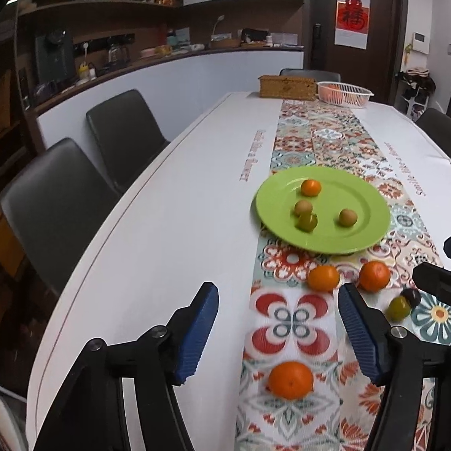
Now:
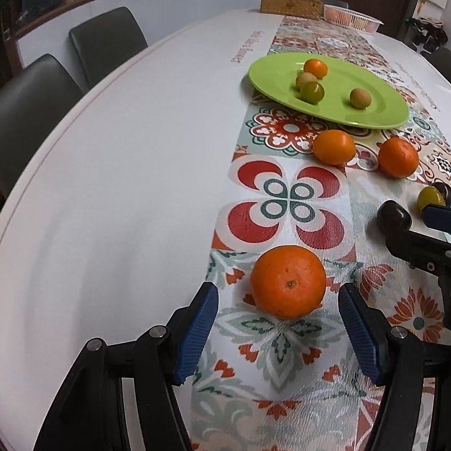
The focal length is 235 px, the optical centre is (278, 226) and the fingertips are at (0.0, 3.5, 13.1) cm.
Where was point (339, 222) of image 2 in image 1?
[326, 335]
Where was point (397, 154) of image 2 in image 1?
[372, 277]
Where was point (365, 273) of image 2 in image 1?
[344, 367]
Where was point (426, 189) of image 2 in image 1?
[396, 298]
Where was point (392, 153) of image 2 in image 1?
[369, 276]
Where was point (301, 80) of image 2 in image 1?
[299, 208]
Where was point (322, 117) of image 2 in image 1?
[315, 251]
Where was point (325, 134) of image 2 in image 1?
[317, 269]
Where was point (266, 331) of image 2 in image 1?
[279, 406]
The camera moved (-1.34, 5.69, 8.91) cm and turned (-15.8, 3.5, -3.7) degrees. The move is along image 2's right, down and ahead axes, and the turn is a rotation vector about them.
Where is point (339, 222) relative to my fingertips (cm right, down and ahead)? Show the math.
Match in image 1: (326, 335)
Lens distortion: too large to triangulate
Depth ~ 17.1 cm
Right of the camera ~ 4.6 cm
Down from the camera ~ -0.3 cm
Offset = (right, down, depth) - fingertips = (4.6, -0.3, 17.1) - (0.0, 3.5, 13.1) = (4.6, -3.8, 4.0) cm
Between the fingers? no
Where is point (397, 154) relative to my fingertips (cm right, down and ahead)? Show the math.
Match in image 1: (372, 277)
Lens distortion: too large to triangulate
Depth ~ 18.1 cm
Right of the camera ~ 10.5 cm
Down from the camera ~ -6.4 cm
Offset = (right, down, depth) - fingertips = (10.5, -6.4, 18.1) - (0.0, 3.5, 13.1) = (10.5, -9.9, 5.0) cm
Between the fingers? no
